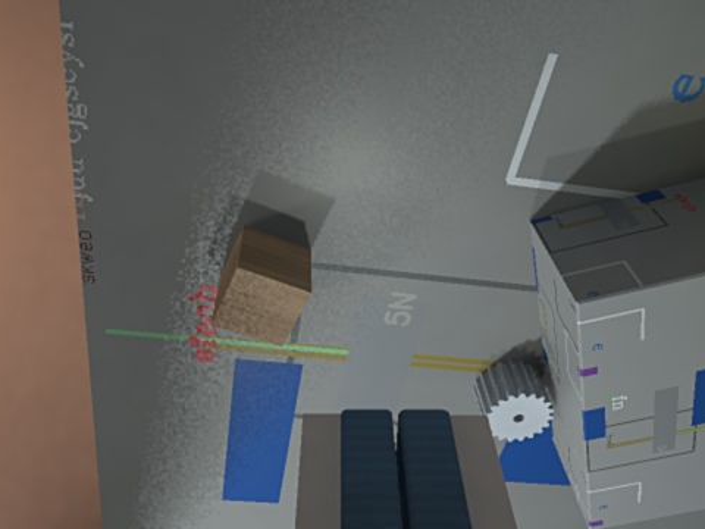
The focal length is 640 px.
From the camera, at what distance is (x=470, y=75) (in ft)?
0.734

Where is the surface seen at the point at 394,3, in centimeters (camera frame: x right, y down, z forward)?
(1.4, -8.5, 20.8)

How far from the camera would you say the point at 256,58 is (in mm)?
215

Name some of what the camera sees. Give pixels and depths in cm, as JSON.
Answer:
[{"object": "gear", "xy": [513, 400], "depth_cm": 28.8}, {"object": "block", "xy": [263, 287], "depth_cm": 23.4}, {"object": "box", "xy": [673, 346], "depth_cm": 22.9}]

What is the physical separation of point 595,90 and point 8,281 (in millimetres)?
243

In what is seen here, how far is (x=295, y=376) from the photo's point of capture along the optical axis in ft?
0.989

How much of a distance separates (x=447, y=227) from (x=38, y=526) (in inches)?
11.39

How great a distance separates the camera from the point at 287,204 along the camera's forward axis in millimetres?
248

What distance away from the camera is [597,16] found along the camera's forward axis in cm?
21.5

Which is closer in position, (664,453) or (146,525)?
(664,453)

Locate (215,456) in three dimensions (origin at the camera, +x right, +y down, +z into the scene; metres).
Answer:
(-0.072, 0.100, 0.331)

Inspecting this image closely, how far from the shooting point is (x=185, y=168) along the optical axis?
236mm

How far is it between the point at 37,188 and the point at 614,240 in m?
0.217

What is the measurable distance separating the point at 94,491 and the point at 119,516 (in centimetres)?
2.4

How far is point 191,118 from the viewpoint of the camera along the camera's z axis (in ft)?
0.740

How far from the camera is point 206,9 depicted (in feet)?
0.673

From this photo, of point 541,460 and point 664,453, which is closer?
point 664,453
